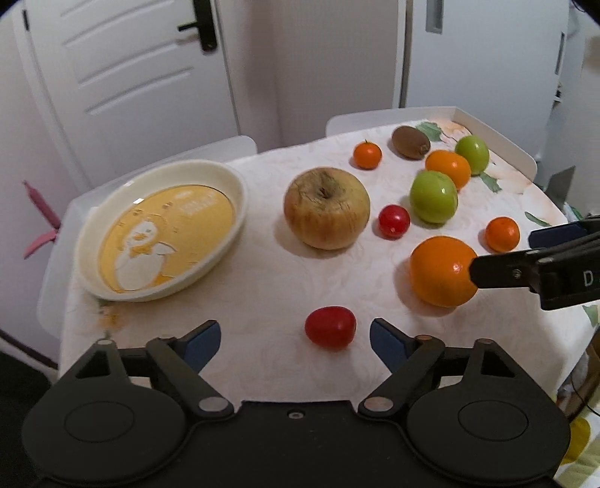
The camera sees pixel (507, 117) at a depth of 57.4 cm.
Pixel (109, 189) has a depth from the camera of 29.9 cm.
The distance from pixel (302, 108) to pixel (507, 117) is 69.3 cm.
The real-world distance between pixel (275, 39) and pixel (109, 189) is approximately 93.4 cm.
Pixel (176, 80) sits 86.7 cm from the camera.
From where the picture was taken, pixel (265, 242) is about 26.0 cm away.
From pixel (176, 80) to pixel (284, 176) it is 93.8 cm.
